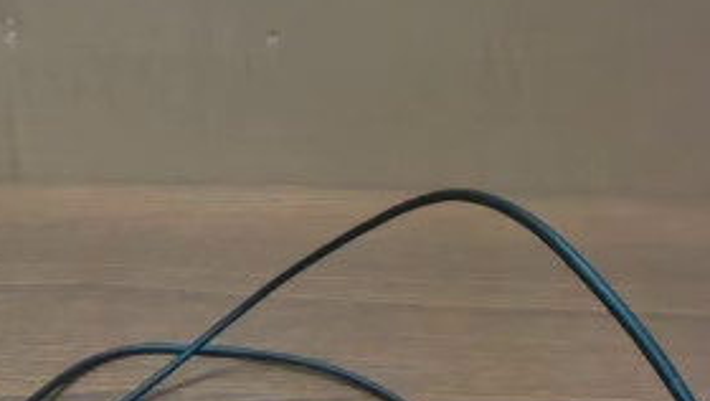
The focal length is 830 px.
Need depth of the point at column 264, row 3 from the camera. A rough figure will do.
Roughly 23 in from the viewpoint.
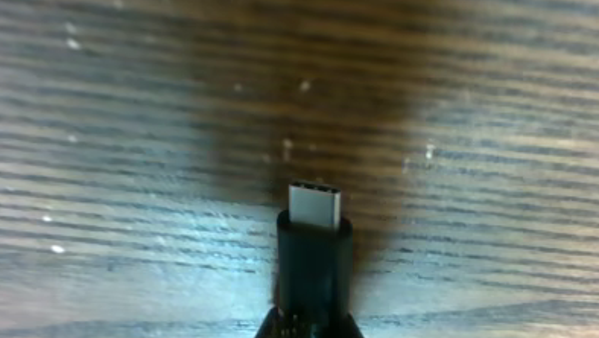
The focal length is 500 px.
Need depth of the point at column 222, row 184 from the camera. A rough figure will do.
Roughly 3 in from the viewpoint.
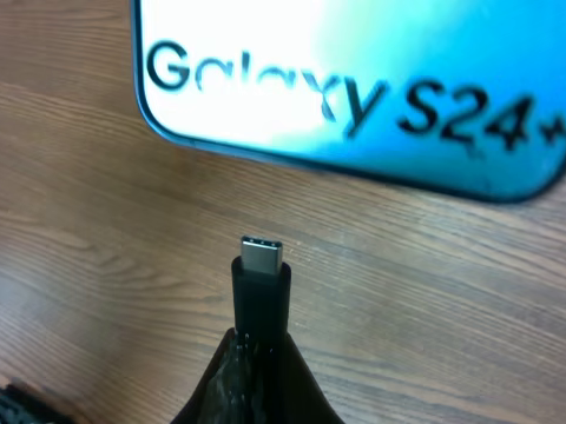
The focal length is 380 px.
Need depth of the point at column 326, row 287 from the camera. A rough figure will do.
Roughly 15 in from the viewpoint.
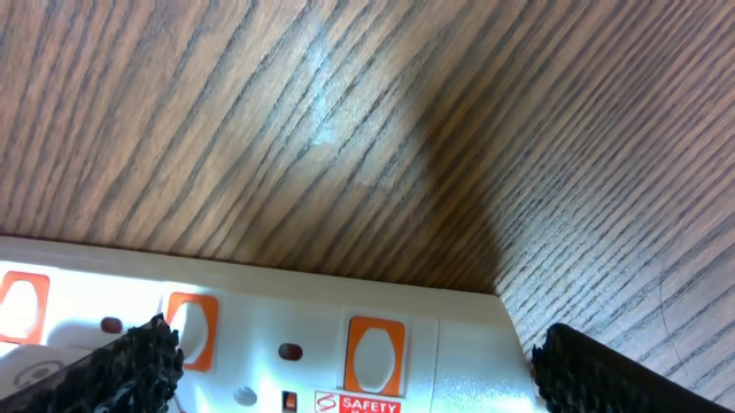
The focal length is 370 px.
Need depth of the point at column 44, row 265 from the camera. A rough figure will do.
Roughly 4 in from the viewpoint.
